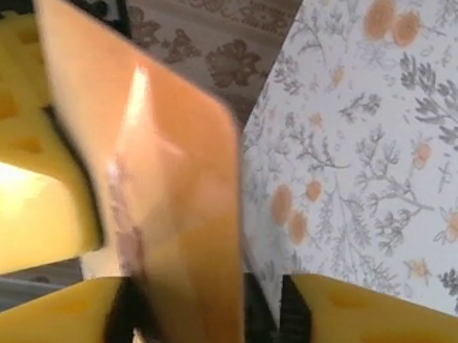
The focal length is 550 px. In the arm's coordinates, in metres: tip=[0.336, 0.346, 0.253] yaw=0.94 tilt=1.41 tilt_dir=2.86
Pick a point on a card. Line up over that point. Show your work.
Card: at (156, 203)
Spot straight below the gripper: (209, 299)
Error right in the picture ~ 0.026 m, ignoring height (the point only appears left of the landing spot because of the viewpoint)
Error up in the picture ~ -0.001 m
Picture right, in the arm's axes = (cos(yaw), sin(yaw)) = (cos(0.94), sin(0.94)) = (0.590, 0.808)
Picture up, in the arm's axes = (-sin(yaw), cos(yaw)) = (-0.808, 0.590)
Move = error right * picture right + error up * picture up = 0.026 * (0.590, 0.808) + (-0.001) * (-0.808, 0.590) = (0.016, 0.020) m
Goal = tip + move = (0.336, 0.346) + (0.016, 0.020) = (0.352, 0.366) m
Length of the move = sqrt(0.016**2 + 0.020**2) = 0.026 m
Lined up already (within 0.02 m)? 0.026 >= 0.02, so no
